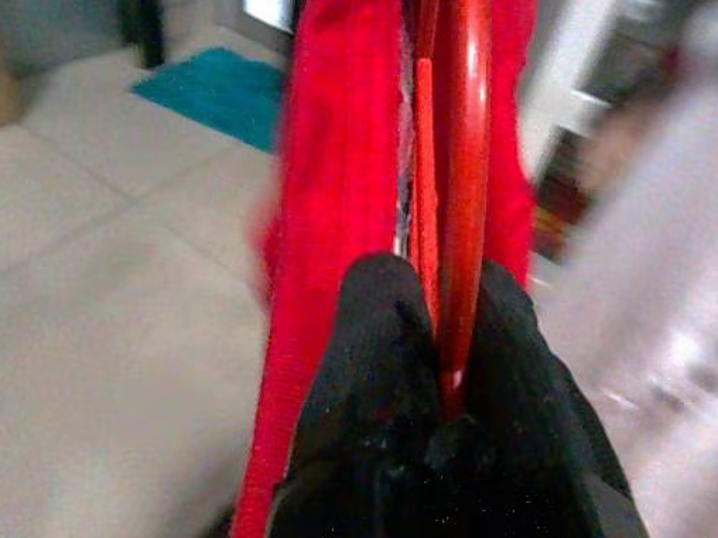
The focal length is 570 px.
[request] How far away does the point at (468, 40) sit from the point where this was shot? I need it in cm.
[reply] It's about 6.5 cm away.
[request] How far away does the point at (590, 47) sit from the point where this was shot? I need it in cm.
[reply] It's about 72.4 cm away.
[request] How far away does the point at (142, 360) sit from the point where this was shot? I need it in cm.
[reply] It's about 89.8 cm away.
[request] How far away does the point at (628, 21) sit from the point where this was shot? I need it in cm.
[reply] It's about 70.5 cm away.
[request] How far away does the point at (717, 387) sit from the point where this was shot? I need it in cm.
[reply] It's about 29.7 cm away.
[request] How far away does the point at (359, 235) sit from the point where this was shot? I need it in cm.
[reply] It's about 12.1 cm away.
